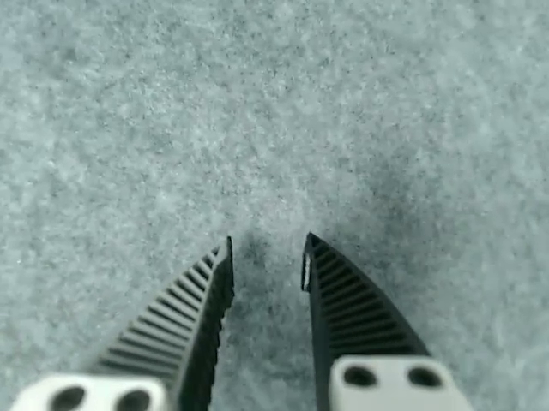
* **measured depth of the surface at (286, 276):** 138 mm
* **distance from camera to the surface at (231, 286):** 123 mm
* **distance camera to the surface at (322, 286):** 104 mm
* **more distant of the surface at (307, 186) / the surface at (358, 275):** the surface at (307, 186)
